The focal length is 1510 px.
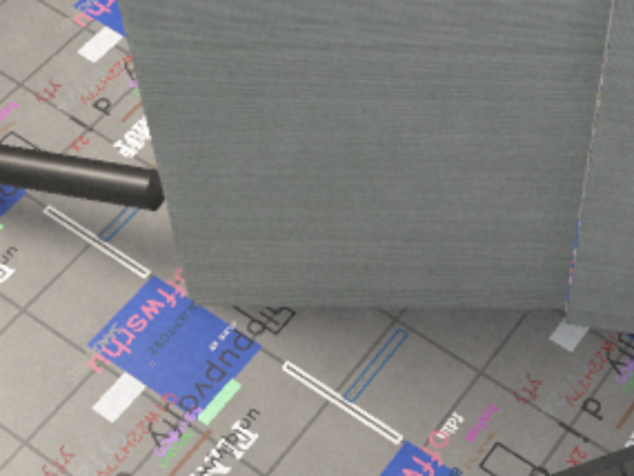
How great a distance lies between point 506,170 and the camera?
718 mm

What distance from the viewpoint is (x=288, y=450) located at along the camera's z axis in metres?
0.790

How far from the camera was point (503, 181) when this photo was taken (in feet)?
2.380

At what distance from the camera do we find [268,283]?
0.817 metres

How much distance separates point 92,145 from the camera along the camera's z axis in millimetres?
904
